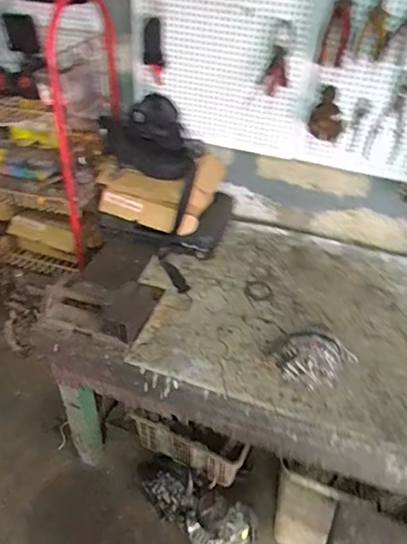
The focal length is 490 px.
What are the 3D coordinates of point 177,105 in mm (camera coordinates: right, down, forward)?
(-77, -492, 1446)

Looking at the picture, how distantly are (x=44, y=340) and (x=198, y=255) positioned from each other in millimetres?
524

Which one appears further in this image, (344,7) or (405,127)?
(405,127)

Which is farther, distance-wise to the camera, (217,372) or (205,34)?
(205,34)

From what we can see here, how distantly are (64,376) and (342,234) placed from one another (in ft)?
3.271

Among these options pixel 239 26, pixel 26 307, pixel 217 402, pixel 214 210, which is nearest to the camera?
pixel 217 402

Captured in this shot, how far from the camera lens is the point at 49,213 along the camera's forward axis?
1.630m

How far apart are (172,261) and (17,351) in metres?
0.832

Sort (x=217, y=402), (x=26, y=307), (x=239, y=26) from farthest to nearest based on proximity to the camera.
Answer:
(x=26, y=307) → (x=239, y=26) → (x=217, y=402)

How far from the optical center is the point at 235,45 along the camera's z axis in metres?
1.324

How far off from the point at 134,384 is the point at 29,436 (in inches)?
28.18

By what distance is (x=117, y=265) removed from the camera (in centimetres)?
152.7

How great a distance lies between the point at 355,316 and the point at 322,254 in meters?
0.265

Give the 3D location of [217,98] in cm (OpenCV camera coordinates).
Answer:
(3.9, -50.4, 142.9)

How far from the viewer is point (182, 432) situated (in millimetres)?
1449

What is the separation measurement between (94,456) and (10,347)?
608 mm

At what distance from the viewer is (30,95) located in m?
1.613

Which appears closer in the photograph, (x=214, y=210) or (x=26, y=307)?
(x=214, y=210)

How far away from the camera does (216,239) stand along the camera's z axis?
155.3cm

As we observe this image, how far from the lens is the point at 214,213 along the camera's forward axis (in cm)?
160.4

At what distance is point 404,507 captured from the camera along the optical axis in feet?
3.554

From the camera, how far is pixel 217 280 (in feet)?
4.671

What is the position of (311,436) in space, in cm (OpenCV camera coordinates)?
(24.1, 36.5, 108.3)
